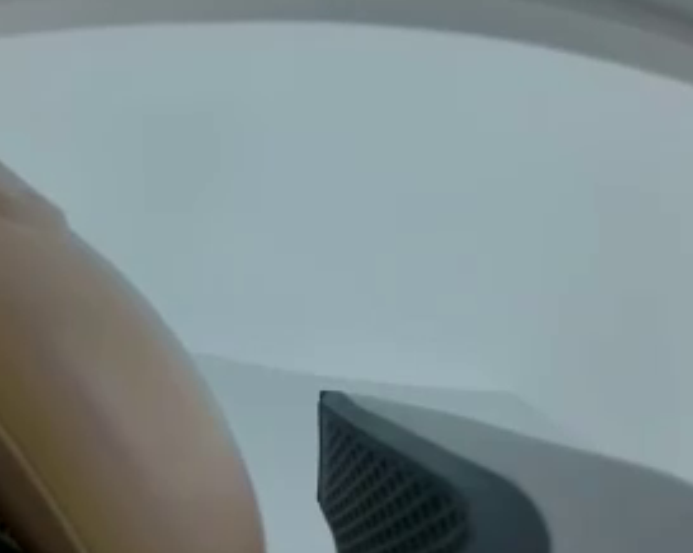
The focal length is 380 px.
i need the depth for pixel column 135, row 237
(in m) 0.575 m
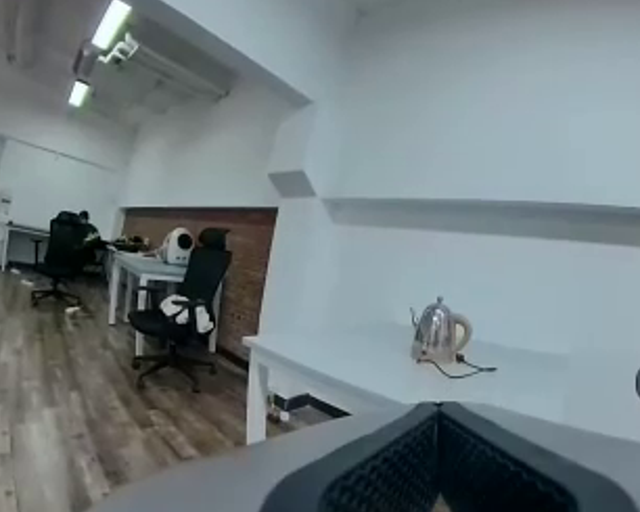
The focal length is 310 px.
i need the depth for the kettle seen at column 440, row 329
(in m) 1.052 m
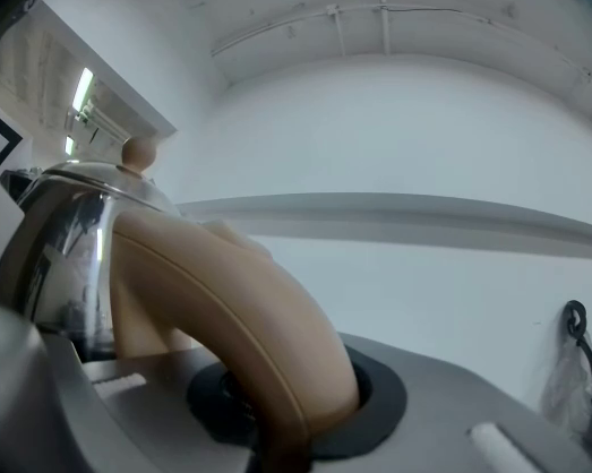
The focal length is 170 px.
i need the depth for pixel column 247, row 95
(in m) 1.262 m
